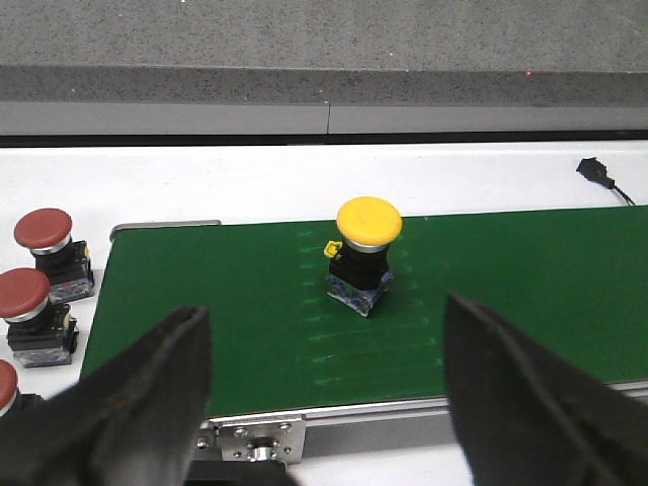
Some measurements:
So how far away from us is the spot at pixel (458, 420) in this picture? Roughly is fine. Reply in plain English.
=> Depth: 10 cm.
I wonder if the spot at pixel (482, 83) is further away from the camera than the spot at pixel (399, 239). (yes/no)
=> yes
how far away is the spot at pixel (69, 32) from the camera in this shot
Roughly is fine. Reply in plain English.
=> About 51 cm.
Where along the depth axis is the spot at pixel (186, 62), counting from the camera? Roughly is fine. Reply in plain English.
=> 48 cm, roughly.
